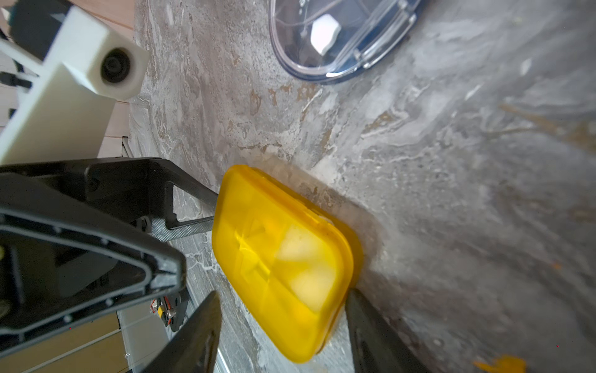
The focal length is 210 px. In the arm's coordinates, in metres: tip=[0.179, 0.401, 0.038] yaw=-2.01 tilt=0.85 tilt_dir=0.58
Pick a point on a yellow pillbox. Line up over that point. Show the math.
Yellow pillbox: at (284, 268)
Spot straight below the gripper: (293, 298)
Gap right in the picture ≈ -0.006 m
Gap up in the picture ≈ 0.013 m
Picture right, in the arm's axes = (cos(yaw), sin(yaw)) = (cos(-2.01), sin(-2.01)) = (-0.425, -0.905)
Picture up, in the arm's axes = (-sin(yaw), cos(yaw)) = (0.905, -0.425)
Move = gap right × picture right + gap up × picture up = -0.006 × (-0.425, -0.905) + 0.013 × (0.905, -0.425) = (0.014, 0.000) m
Target = tip + move = (0.179, 0.401) + (0.014, 0.000) = (0.193, 0.401) m
Length of the move = √(0.014² + 0.000²) = 0.014 m
Lined up already (within 0.02 m)? 0.014 < 0.02, so yes
